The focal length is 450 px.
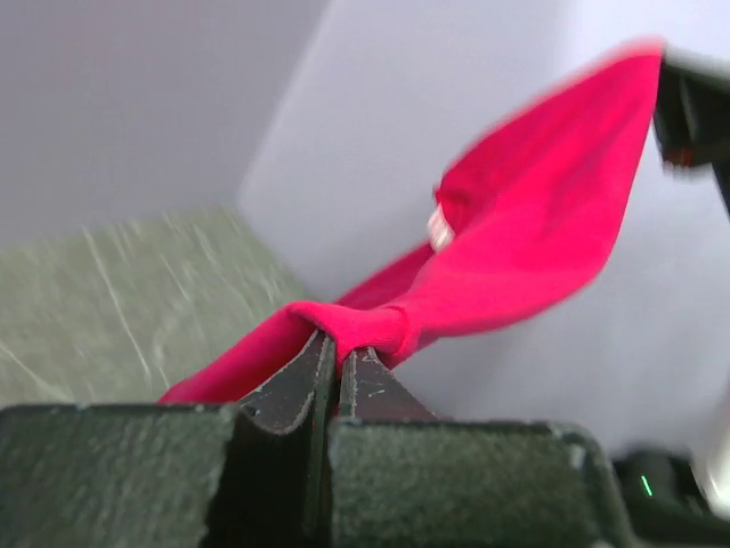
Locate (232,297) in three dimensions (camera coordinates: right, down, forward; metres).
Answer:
(-0.259, 0.040, 0.880)

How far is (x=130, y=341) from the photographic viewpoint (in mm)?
697

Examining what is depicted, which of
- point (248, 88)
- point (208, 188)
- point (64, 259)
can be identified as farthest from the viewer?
point (208, 188)

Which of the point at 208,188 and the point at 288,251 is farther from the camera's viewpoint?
the point at 288,251

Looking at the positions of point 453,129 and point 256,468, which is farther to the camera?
point 453,129

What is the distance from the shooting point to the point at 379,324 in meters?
0.133

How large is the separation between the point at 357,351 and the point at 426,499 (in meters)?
0.085

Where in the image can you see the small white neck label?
(440, 228)

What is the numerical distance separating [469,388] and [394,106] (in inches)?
22.41

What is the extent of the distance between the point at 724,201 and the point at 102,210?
33.20 inches

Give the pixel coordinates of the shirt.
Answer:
[513, 251]

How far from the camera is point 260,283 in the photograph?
37.50 inches

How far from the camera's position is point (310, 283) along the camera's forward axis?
103.3 cm

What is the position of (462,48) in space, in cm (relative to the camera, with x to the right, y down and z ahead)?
(16.7, -38.3, 74.4)

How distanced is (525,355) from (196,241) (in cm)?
69.8

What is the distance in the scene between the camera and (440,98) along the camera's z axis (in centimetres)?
78.2

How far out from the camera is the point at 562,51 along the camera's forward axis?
67.5cm

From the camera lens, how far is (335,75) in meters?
0.872

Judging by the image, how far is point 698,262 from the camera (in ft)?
2.167
